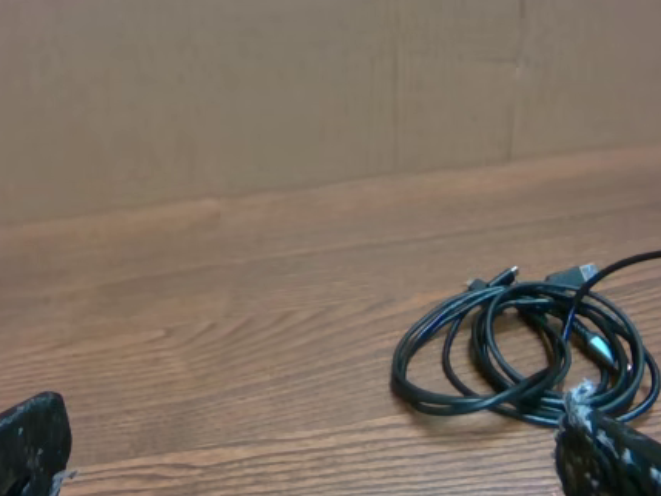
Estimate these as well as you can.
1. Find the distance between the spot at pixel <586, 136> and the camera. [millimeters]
645 millimeters
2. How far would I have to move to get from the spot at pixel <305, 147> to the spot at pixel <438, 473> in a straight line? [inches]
16.7 inches
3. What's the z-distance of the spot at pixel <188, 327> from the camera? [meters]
0.400 meters
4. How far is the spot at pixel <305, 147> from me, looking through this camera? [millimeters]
607 millimeters
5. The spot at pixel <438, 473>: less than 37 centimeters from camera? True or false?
true
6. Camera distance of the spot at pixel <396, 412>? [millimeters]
309 millimeters
